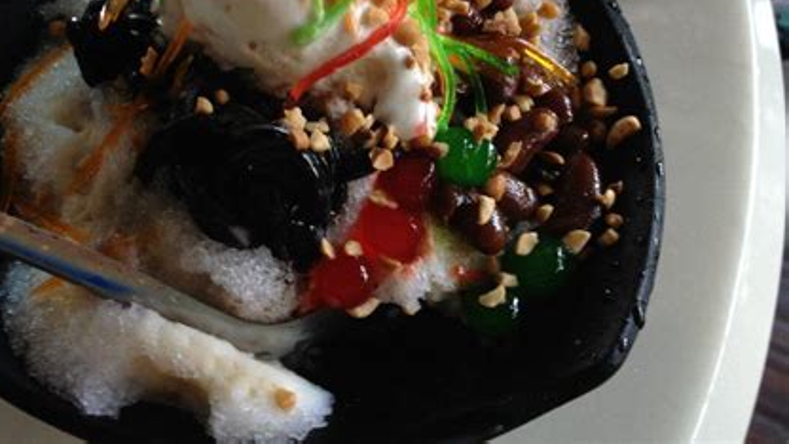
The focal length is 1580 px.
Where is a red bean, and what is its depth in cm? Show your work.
Location: (577, 196)
Edge pixels: (566, 232), (587, 154)
Apparent size = √((587 − 566)² + (232 − 154)²) = 81 px
Physical size ≈ 1.9 cm
Distance from the camera = focal length × physical size / apparent size = 1580 × 1.9 / 81 = 37.1 cm
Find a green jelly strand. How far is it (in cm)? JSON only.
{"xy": [340, 2], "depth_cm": 34.7}
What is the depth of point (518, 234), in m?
0.36
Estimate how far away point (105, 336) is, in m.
0.34
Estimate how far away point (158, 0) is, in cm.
37.4
